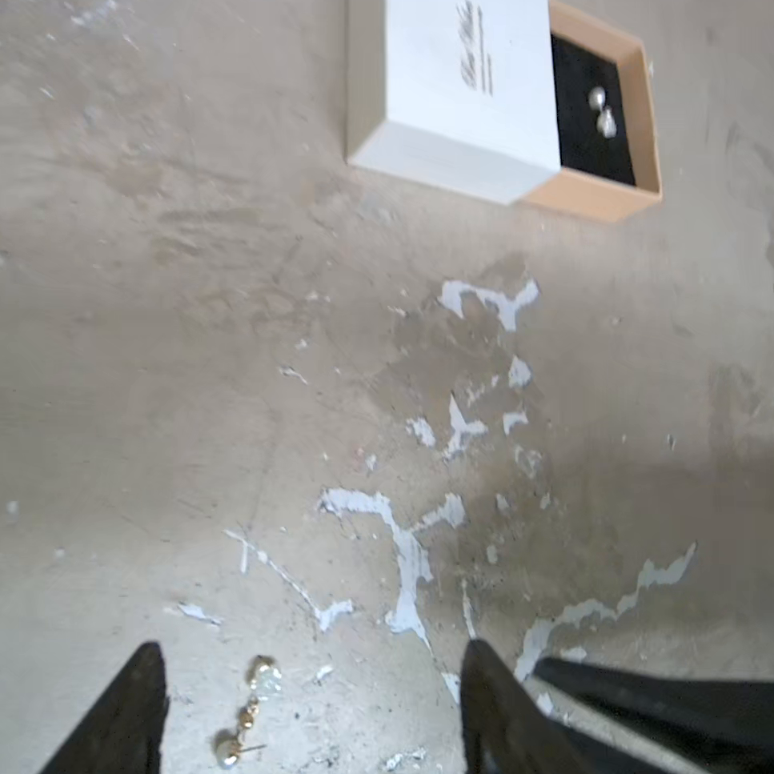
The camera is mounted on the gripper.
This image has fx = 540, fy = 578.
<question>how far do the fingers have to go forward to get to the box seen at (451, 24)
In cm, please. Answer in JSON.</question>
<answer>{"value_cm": 20.7}</answer>
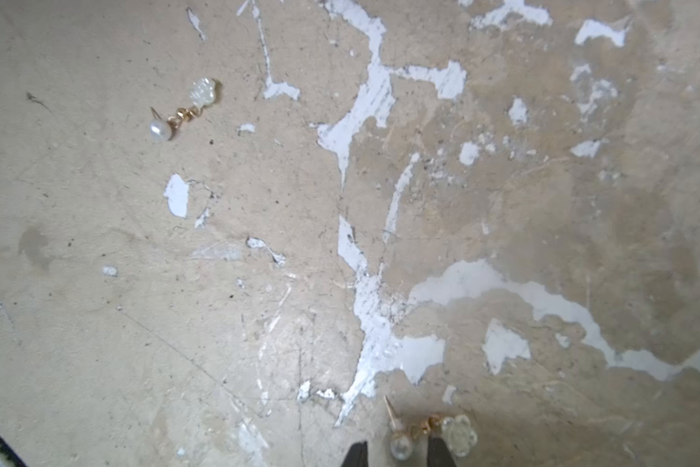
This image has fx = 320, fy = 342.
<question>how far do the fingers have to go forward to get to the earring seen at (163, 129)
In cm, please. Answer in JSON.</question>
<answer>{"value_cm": 8.1}</answer>
